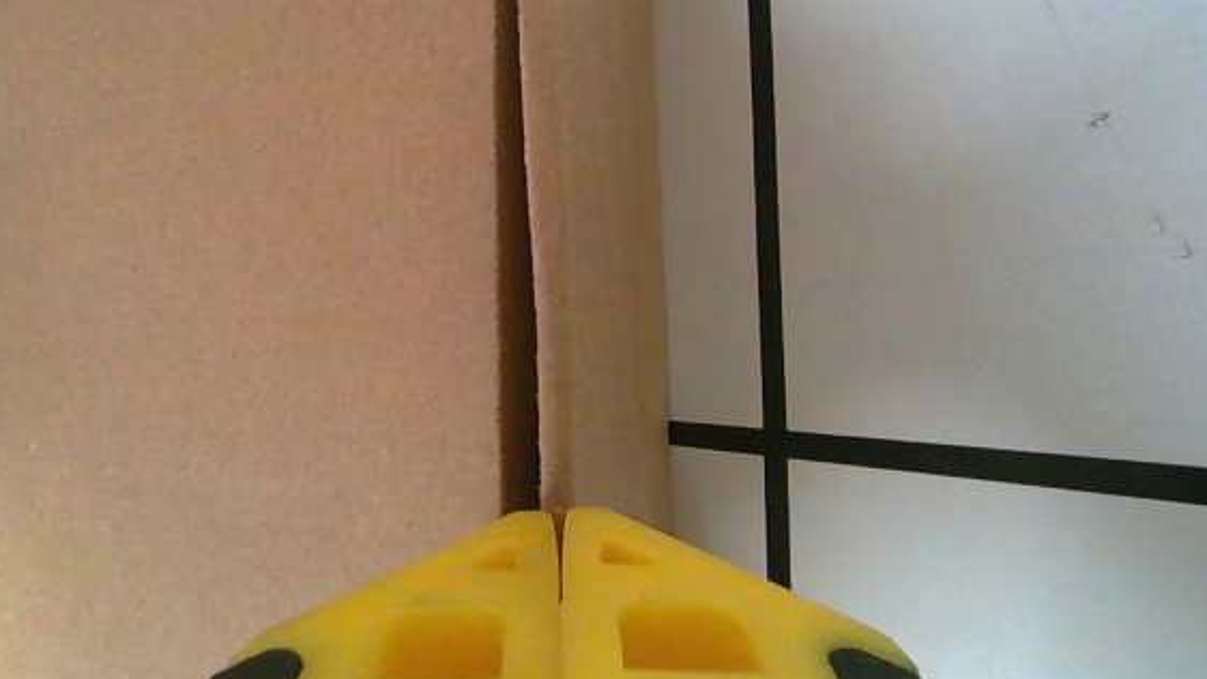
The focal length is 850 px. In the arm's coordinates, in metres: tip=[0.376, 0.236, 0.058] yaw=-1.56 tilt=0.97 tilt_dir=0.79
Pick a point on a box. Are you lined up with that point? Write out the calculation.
Box: pixel (256, 185)
Spot straight below the gripper: (783, 514)
Error right in the picture: about -0.042 m
Error up in the picture: about 0.047 m
Picture right, in the arm's axes = (cos(yaw), sin(yaw)) = (cos(-1.56), sin(-1.56)) = (0.011, -1.000)
Picture up, in the arm's axes = (-sin(yaw), cos(yaw)) = (1.000, 0.011)
Move = error right * picture right + error up * picture up = -0.042 * (0.011, -1.000) + 0.047 * (1.000, 0.011) = (0.047, 0.043) m
Target = tip + move = (0.376, 0.236) + (0.047, 0.043) = (0.423, 0.279) m
Distance to move = sqrt(0.047^2 + 0.043^2) = 0.064 m
Lined up (within 0.02 m)? 0.064 >= 0.02, so no
